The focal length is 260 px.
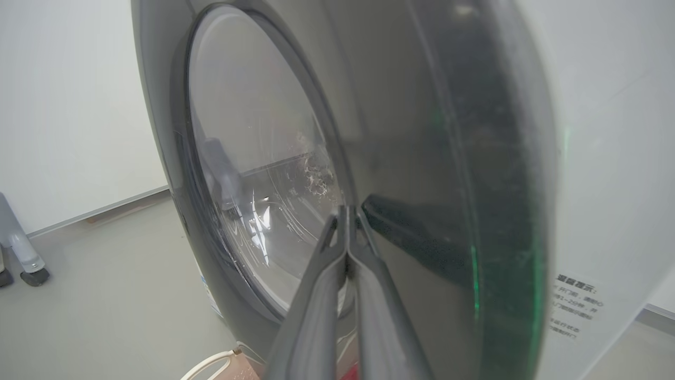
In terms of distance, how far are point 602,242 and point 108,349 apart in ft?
2.77

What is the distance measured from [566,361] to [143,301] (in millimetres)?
873

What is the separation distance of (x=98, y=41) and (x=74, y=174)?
363 millimetres

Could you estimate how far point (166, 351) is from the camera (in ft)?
1.85

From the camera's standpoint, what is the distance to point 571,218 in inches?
5.74

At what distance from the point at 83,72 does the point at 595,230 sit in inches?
39.66

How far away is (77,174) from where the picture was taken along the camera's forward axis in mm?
697

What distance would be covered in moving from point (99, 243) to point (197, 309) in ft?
1.72

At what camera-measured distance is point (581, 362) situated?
0.17 m

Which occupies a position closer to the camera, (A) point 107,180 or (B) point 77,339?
(B) point 77,339

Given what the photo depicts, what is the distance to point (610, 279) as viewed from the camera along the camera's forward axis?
0.14 meters

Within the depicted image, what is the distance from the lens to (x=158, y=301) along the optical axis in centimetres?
68.9

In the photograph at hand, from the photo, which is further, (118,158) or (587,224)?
(118,158)

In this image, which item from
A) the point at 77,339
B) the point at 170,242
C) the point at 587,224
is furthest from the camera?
the point at 170,242

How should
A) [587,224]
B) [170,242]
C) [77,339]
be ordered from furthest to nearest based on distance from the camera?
[170,242] > [77,339] > [587,224]

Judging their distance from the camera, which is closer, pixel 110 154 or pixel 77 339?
pixel 77 339

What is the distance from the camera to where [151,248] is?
870 millimetres

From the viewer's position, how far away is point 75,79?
24.61 inches

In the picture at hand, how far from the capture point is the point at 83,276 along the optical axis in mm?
743

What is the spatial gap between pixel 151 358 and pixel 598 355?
73.7 centimetres

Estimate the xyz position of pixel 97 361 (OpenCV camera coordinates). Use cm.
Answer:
(-52.3, 33.0, 53.4)

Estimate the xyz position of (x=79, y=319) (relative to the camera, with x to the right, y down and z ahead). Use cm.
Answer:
(-65.8, 27.8, 62.9)

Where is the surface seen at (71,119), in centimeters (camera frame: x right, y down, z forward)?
(-69.9, -24.0, 64.8)
